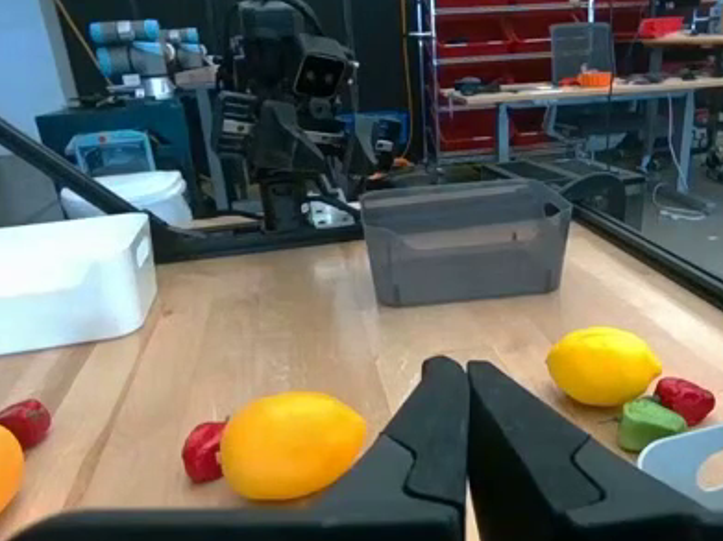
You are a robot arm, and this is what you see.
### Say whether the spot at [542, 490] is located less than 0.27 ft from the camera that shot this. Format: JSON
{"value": true}

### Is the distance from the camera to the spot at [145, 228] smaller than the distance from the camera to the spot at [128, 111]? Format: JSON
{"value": true}

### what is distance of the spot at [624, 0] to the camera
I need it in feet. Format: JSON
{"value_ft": 13.1}

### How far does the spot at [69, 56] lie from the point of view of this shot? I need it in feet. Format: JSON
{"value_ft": 11.2}

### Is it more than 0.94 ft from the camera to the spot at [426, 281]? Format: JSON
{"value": true}

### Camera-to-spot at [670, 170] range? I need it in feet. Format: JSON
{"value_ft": 12.6}

